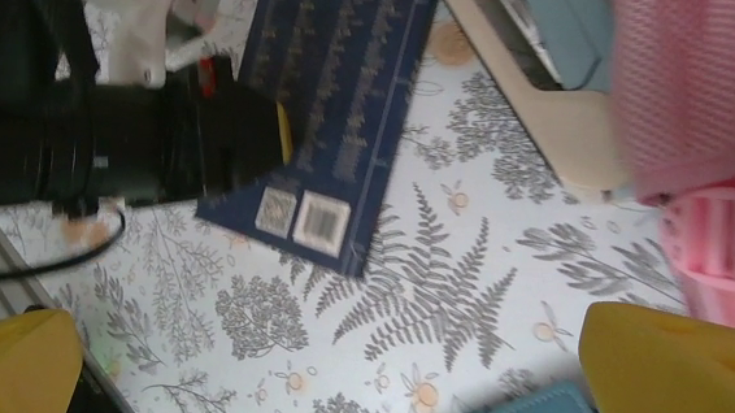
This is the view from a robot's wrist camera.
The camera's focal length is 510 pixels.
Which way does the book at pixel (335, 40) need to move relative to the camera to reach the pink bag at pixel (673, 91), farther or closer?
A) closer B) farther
A
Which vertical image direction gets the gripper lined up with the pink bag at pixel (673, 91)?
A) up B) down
A
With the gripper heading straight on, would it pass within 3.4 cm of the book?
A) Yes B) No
A
